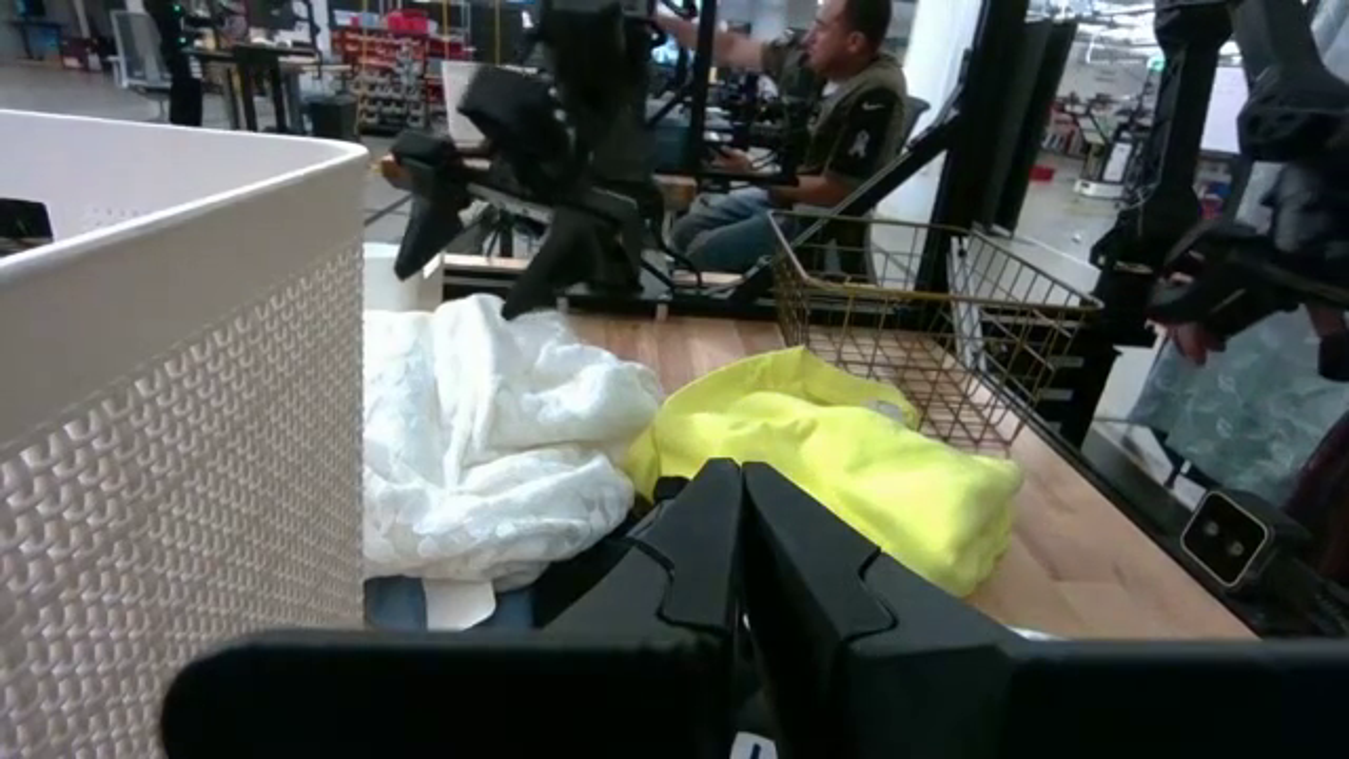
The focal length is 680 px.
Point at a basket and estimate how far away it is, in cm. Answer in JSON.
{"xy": [953, 329], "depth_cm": 75.9}
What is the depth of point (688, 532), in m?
0.079
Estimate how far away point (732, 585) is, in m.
0.069
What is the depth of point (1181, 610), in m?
0.387
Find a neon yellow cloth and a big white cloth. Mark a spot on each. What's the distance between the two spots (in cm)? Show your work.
Neon yellow cloth: at (780, 412), depth ~ 42.1 cm
Big white cloth: at (509, 410), depth ~ 38.5 cm
Difference in the image plane ~ 15.9 cm
Depth difference = 42.1 - 38.5 = 3.6 cm
Distance = sqrt(difference in the image plane**2 + depth difference**2) = sqrt(15.9**2 + 3.6**2) = 16.3 cm
